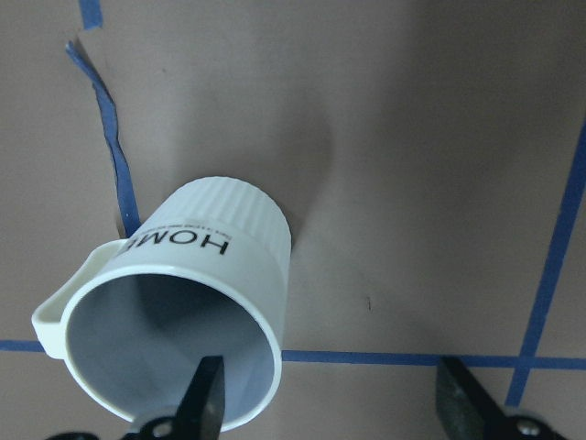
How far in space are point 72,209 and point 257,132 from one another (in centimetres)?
11.9

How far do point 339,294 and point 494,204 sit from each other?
10.2 centimetres

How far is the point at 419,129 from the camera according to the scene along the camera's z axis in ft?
0.697

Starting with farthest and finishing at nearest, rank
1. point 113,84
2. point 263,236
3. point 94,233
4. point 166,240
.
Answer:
1. point 94,233
2. point 113,84
3. point 263,236
4. point 166,240

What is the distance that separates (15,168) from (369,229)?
0.659 feet

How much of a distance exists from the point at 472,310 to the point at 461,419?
0.470 feet

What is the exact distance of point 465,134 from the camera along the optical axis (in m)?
0.212

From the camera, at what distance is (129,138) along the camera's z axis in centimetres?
22.4

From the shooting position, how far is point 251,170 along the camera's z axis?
0.748 ft

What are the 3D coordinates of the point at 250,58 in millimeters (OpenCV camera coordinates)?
(-21, -78, 203)

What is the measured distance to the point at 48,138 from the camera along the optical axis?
0.227 meters

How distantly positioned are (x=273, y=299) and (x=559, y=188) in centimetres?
16.4

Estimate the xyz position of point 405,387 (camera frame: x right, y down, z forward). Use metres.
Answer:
(0.075, 0.113, 0.291)

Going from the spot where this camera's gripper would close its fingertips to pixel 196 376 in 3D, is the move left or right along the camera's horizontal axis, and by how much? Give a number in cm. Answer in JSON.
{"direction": "left", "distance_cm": 4.4}

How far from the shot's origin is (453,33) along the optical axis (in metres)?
0.192

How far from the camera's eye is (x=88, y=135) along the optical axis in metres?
0.225

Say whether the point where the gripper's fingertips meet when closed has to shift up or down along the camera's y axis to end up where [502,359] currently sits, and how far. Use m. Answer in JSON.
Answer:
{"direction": "down", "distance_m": 0.032}

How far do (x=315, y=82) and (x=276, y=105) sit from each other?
0.073 ft

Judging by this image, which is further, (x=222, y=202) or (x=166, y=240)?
(x=222, y=202)

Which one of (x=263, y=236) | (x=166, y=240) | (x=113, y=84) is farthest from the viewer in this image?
(x=113, y=84)

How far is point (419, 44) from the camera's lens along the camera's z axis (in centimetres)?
19.5

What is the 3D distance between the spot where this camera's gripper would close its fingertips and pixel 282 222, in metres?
0.088

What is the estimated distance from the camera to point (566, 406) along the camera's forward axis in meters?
0.289

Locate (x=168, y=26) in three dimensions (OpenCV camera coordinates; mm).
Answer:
(-59, -91, 198)

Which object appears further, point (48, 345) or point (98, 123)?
point (98, 123)

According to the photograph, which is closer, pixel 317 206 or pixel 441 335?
pixel 317 206

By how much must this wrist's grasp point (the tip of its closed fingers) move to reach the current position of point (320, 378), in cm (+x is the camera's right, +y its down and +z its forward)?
(0.4, 5.0, 13.1)
